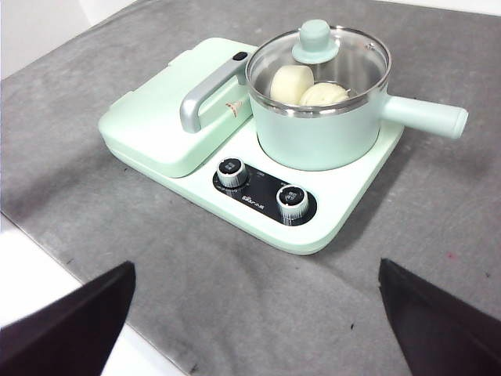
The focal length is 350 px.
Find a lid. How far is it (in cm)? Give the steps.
Pixel: (345, 56)
Edge pixels: (246, 68), (390, 68)
Apparent size = 390 - 246 = 144 px
True size ≈ 15.4 cm
Depth = focal length × true size / apparent size = 350 × 15.4 / 144 = 37.4 cm
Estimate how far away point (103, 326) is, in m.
0.10
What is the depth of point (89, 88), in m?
0.71
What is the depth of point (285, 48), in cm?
42.1
